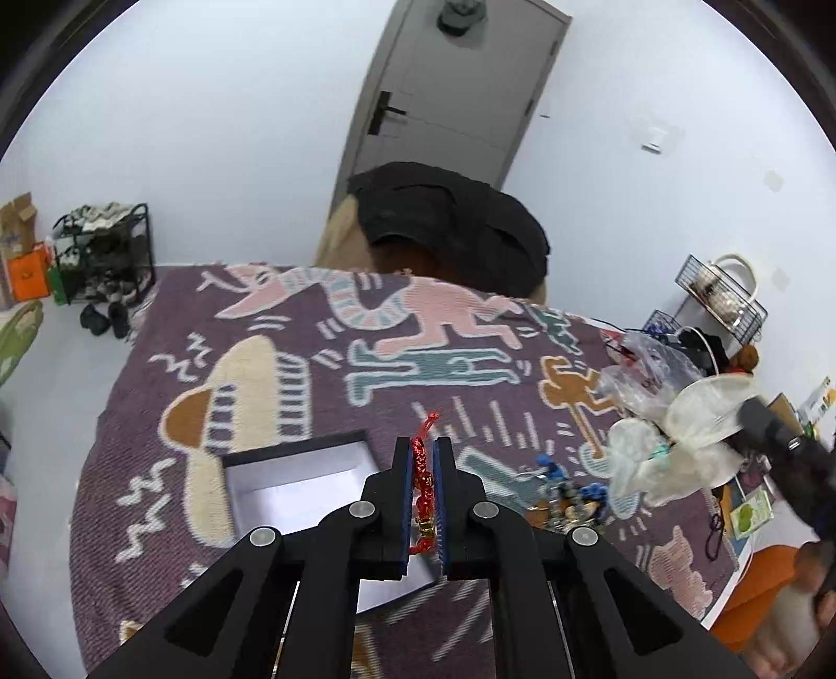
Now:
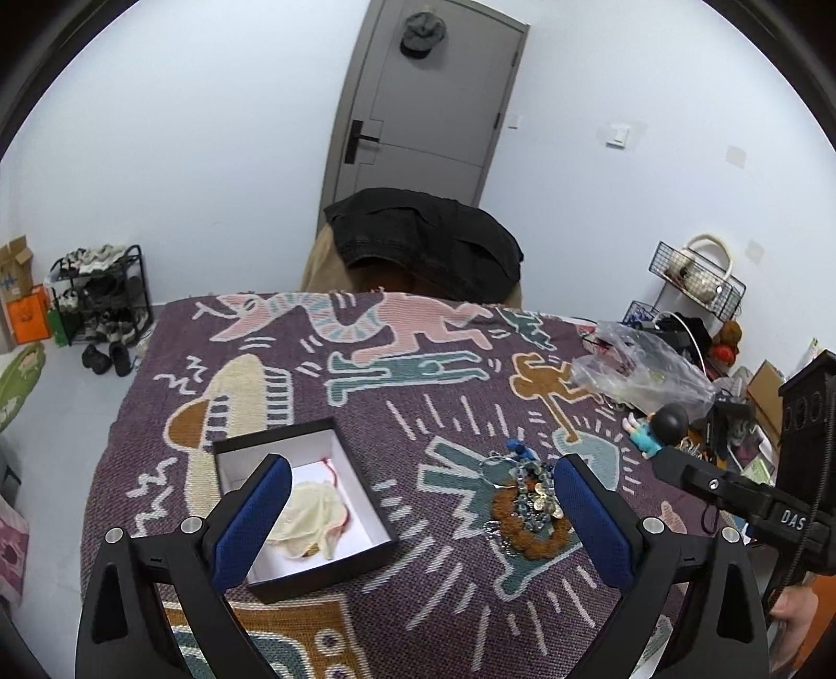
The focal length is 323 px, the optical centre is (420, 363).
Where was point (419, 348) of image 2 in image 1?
[447, 342]
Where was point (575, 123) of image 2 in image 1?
[610, 120]
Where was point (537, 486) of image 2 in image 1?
[569, 509]
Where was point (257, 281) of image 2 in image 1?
[266, 248]
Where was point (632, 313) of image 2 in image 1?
[653, 322]
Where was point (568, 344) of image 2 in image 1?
[593, 350]
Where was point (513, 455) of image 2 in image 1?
[544, 471]
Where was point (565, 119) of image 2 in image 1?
[601, 115]
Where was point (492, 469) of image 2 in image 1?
[523, 486]
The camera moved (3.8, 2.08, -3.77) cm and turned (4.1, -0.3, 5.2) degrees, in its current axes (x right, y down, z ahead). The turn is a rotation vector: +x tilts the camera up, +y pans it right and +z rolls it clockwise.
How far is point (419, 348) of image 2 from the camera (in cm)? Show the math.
Match in image 1: (447, 342)
Lens distortion: small
Corrected for the turn = (447, 342) rotated by (-4.1, 0.3, -5.2) degrees = (448, 363)
Shift in x = 448 - 419 = 29 px
Pixels from centre = 448 - 420 = 28 px
Depth = (focal length · move right - pixels from centre · move ahead) / shift = (323 · 3.8 - 28 · (-3.77)) / 29 = (1227.4 - (-105.56)) / 29 = 1332.96 / 29 = 46.0 cm
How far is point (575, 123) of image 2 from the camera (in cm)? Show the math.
Match in image 1: (610, 120)
Lens distortion: too large to triangulate
Depth by eye ≈ 95.6 cm
